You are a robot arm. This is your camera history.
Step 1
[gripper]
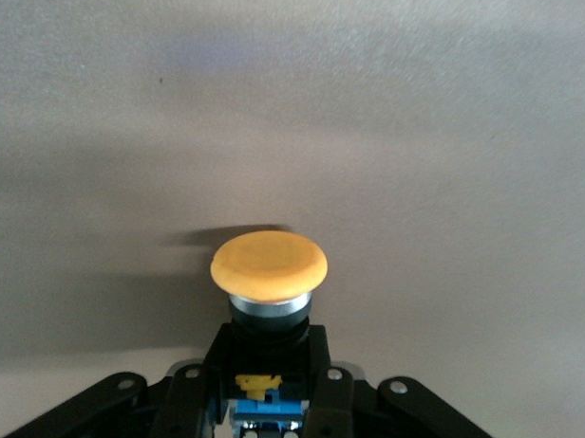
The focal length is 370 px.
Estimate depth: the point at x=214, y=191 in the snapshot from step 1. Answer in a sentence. The point at x=214, y=191 in the snapshot from step 1 lies at roughly 13.2 cm from the camera.
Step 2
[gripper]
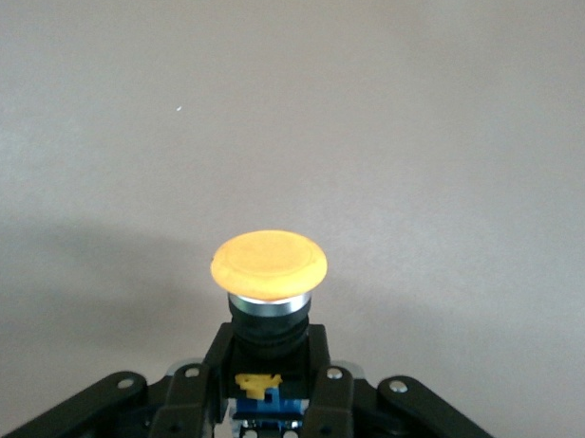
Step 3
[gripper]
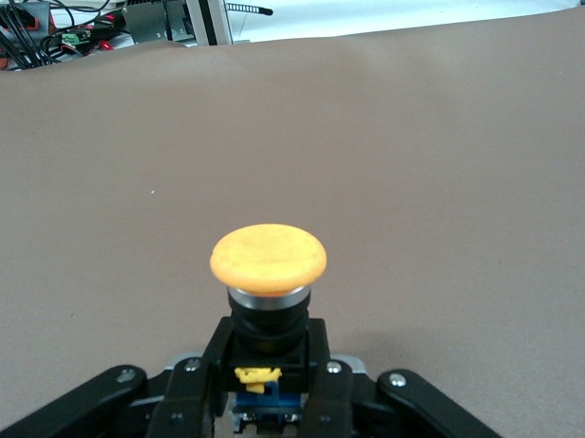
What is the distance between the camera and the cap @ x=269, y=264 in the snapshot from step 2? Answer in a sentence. Relative to the camera, the cap @ x=269, y=264 in the snapshot from step 2 sits at a depth of 12.3 cm.
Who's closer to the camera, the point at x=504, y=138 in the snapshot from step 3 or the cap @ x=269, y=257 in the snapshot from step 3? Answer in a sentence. Between the cap @ x=269, y=257 in the snapshot from step 3 and the point at x=504, y=138 in the snapshot from step 3, the nearer to the camera turns out to be the cap @ x=269, y=257 in the snapshot from step 3.
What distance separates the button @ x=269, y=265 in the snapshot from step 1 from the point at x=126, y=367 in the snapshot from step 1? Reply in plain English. Straight-line distance, the button @ x=269, y=265 in the snapshot from step 1 to the point at x=126, y=367 in the snapshot from step 1: 9.2 cm.
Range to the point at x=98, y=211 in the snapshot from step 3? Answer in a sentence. The picture puts the point at x=98, y=211 in the snapshot from step 3 at a depth of 26.6 cm.
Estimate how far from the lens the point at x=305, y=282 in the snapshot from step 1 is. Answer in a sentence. The distance between the lens and the point at x=305, y=282 in the snapshot from step 1 is 11.7 cm.
